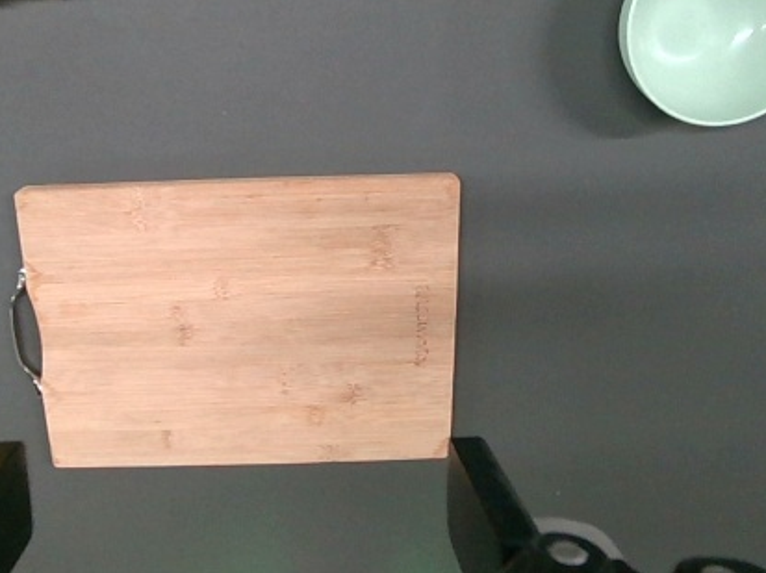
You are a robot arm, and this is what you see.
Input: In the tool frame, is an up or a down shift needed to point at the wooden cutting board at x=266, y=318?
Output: down
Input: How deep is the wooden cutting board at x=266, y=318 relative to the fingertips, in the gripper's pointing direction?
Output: ~0.394 m
